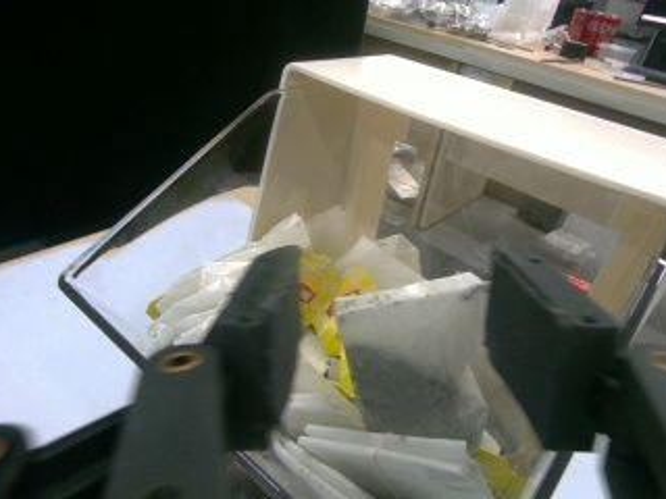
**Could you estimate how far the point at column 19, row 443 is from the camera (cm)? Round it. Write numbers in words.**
Six centimetres

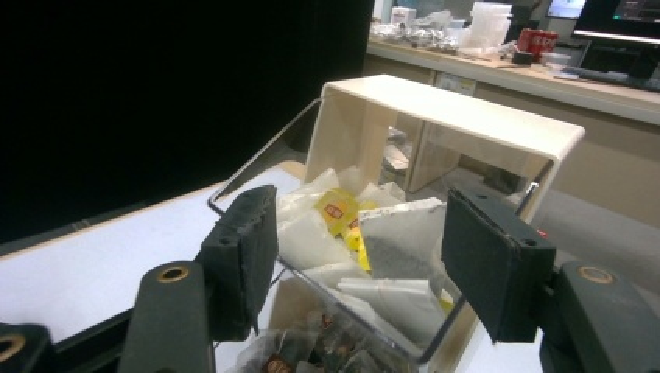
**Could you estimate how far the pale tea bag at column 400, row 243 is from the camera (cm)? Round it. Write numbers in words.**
Fifteen centimetres

